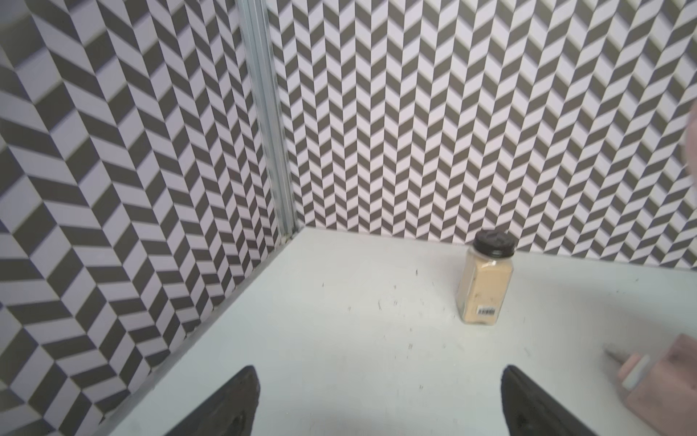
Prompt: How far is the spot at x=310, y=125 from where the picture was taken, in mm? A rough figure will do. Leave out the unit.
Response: 453

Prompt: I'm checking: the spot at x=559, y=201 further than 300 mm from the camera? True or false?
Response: true

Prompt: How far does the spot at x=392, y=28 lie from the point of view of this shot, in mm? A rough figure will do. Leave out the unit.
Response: 363

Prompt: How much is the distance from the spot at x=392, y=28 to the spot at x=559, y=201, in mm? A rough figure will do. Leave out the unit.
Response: 381

